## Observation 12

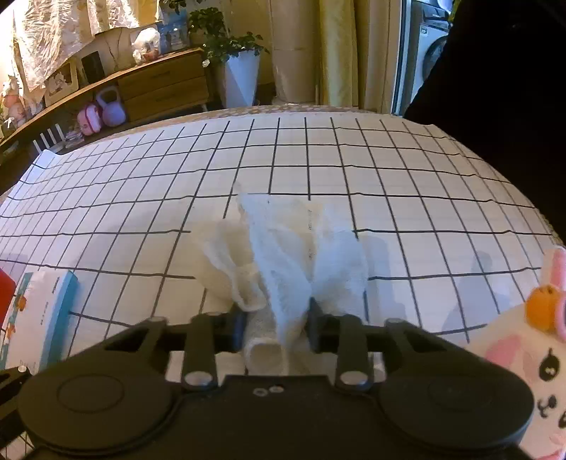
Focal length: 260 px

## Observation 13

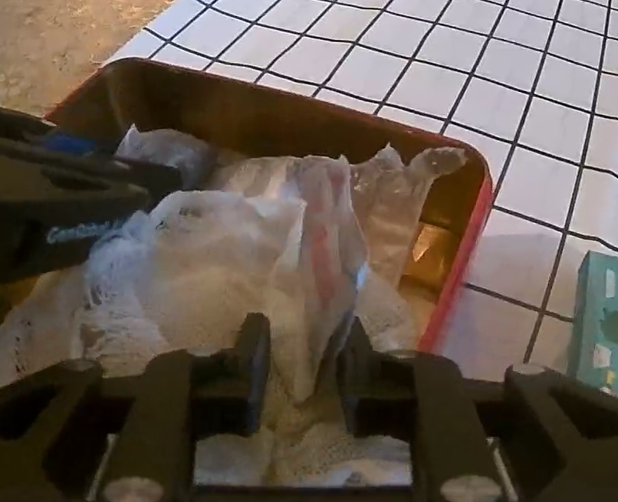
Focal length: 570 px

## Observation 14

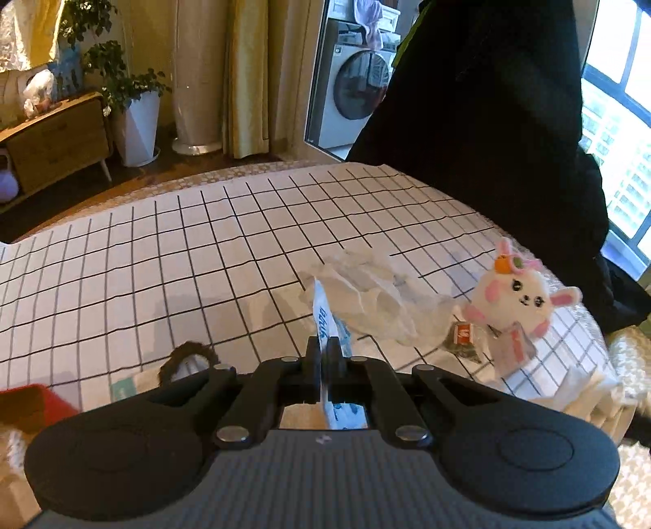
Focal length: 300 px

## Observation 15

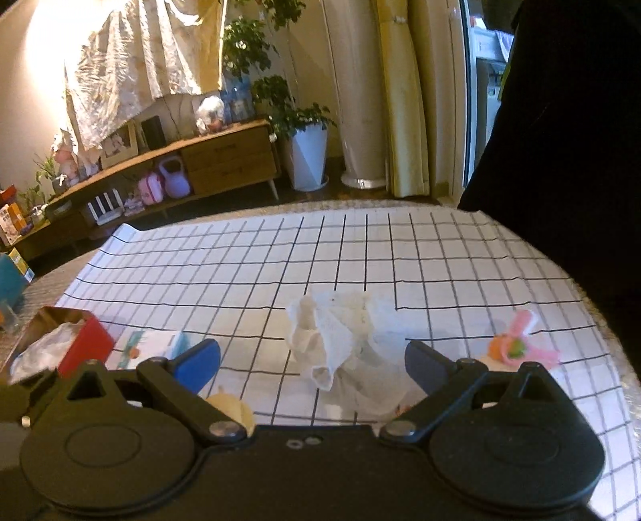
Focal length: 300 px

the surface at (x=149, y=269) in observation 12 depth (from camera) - 0.203 m
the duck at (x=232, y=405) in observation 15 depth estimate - 0.234 m
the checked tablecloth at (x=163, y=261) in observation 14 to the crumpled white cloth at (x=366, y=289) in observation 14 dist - 0.250 m
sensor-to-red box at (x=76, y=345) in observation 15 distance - 0.283 m
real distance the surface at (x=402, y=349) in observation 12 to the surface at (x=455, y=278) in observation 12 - 0.151 m
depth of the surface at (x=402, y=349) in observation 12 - 0.067 m
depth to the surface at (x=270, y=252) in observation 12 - 0.128 m
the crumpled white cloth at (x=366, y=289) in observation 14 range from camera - 0.283 m
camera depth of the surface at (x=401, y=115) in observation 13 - 0.307 m
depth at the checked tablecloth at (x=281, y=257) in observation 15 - 0.454 m
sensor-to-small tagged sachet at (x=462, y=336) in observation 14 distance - 0.294 m
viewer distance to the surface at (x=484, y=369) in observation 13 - 0.216 m
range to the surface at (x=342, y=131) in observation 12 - 0.327 m
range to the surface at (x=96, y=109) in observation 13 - 0.256 m
